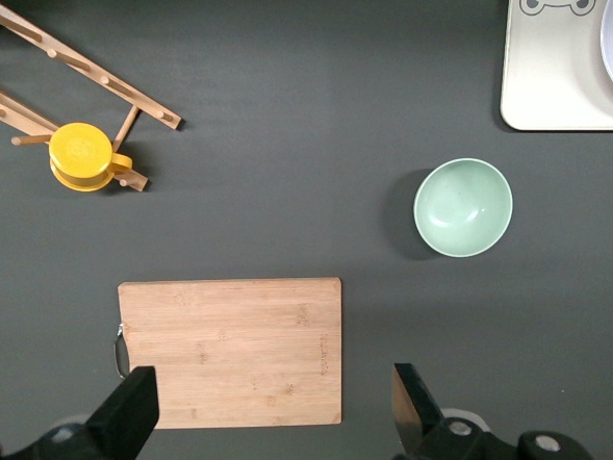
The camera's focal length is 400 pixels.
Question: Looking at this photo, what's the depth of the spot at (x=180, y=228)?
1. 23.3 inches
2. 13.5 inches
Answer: 1

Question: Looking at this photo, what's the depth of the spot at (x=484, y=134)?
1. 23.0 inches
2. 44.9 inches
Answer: 1

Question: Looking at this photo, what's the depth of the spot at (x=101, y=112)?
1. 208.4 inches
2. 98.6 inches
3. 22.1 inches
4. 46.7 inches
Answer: 3

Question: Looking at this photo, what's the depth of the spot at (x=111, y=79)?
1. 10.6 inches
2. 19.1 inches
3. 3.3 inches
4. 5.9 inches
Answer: 2

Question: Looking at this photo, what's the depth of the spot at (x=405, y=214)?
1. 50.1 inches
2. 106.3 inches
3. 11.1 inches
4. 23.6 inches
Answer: 4

